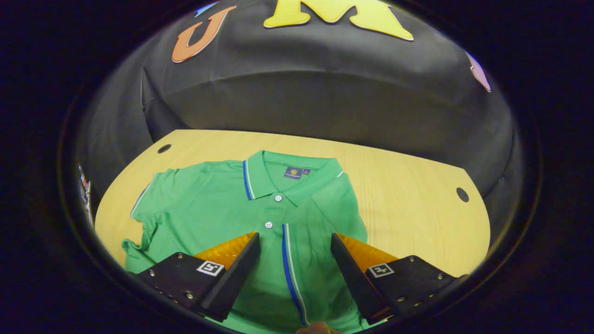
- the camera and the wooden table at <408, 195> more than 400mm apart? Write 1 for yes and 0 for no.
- 0
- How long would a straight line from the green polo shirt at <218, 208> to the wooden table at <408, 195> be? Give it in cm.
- 30.4cm
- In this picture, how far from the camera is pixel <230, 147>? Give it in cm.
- 32.1cm
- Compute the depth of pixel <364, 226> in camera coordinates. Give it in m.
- 0.161m
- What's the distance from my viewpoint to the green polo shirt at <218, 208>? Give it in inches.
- 6.9in
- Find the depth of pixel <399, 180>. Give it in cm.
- 23.7cm
